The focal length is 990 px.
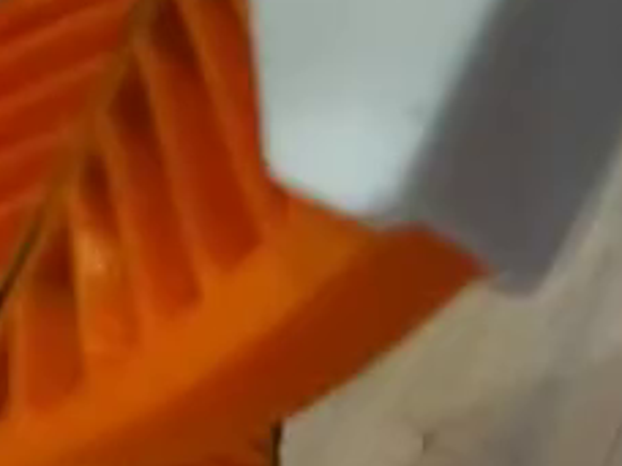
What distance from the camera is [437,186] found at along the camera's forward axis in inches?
3.57

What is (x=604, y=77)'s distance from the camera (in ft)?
0.334

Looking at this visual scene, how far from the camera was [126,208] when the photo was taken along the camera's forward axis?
0.386 ft

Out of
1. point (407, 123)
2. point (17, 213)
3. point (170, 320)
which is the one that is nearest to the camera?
point (407, 123)

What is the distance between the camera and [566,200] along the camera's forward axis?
0.351ft

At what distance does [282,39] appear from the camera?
3.82 inches

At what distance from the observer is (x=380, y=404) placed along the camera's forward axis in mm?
399

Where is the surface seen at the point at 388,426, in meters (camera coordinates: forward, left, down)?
(0.390, -0.030, 0.076)

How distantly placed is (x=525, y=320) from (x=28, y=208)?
34.2 cm

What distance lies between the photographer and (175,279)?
0.114m

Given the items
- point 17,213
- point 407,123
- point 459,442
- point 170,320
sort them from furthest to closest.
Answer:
point 459,442, point 17,213, point 170,320, point 407,123

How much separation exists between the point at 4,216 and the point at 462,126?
72 millimetres

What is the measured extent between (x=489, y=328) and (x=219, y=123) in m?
0.339

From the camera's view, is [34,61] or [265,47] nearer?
[265,47]

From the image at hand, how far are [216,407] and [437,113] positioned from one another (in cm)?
4.3

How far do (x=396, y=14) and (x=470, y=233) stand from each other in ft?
0.074

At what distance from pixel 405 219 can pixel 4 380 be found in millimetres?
62

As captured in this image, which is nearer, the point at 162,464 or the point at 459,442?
the point at 162,464

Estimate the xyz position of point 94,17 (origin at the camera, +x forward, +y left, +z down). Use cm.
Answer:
(12.9, 2.8, -2.8)

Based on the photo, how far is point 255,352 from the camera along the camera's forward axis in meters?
0.104

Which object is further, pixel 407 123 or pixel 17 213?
pixel 17 213

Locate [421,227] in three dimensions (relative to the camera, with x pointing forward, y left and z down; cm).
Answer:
(9.5, -1.0, 0.0)

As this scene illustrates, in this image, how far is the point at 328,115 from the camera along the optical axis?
9.3 cm
